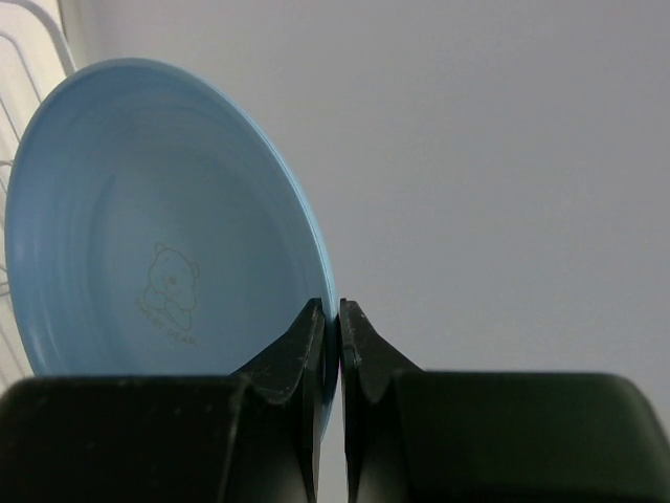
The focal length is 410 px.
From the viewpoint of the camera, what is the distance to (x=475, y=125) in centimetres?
33.1

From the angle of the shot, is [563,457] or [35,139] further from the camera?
[35,139]

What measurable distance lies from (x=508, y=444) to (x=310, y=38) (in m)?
0.393

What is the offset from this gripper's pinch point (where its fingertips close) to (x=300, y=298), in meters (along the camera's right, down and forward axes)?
(-0.012, -0.001, 0.019)

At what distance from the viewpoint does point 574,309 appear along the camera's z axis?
12.86 inches

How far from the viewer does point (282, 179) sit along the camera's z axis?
15.8cm

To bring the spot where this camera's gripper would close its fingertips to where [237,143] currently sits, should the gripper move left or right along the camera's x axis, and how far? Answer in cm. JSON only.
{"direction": "left", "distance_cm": 3.7}

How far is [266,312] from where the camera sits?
7.01 inches

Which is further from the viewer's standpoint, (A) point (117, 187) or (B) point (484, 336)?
(B) point (484, 336)

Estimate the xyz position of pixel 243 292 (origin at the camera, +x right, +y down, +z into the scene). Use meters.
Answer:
(-0.039, 0.019, 0.181)

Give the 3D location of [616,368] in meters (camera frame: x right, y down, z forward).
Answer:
(0.224, 0.093, 0.320)

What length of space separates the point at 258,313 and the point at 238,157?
0.067 m

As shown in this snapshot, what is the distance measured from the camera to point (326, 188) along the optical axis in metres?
0.380

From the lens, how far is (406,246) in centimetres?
36.3

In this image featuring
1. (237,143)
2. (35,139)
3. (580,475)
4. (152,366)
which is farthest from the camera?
(152,366)

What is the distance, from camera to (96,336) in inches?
8.50

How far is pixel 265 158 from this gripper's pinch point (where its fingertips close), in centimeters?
6.2

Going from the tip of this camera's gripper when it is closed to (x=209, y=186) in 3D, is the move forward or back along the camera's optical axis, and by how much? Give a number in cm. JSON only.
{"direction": "forward", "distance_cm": 2.5}

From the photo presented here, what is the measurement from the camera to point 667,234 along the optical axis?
0.298 metres

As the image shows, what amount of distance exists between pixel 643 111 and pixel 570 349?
7.35 inches

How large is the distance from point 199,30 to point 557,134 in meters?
0.338

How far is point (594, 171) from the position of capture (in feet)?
1.011

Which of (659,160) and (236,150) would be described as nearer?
(236,150)

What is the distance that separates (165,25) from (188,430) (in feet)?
1.552

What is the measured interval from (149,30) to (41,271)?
1.035 ft

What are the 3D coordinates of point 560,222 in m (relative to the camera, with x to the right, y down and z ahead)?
(0.180, -0.021, 0.321)

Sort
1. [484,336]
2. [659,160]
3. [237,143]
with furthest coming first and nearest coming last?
[484,336]
[659,160]
[237,143]
